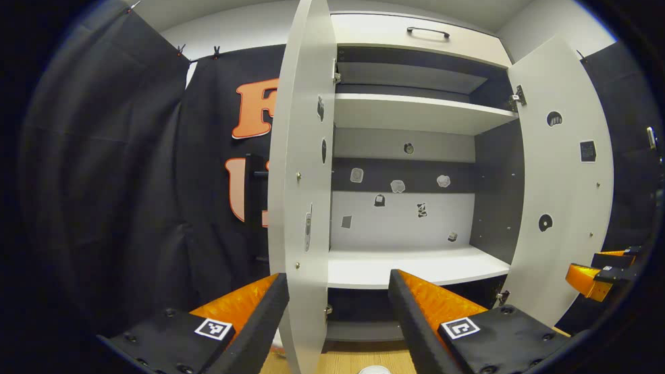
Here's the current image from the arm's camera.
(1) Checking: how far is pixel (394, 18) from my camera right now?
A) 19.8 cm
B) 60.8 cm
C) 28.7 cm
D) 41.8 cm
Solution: D) 41.8 cm
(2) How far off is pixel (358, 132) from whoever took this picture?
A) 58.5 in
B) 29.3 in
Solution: B) 29.3 in
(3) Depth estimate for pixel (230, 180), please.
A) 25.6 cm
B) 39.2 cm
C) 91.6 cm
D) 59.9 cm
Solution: C) 91.6 cm
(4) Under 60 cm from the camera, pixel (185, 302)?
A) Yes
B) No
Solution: B) No
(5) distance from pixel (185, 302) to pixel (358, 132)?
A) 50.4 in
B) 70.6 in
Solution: A) 50.4 in
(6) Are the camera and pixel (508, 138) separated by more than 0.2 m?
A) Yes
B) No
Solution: A) Yes
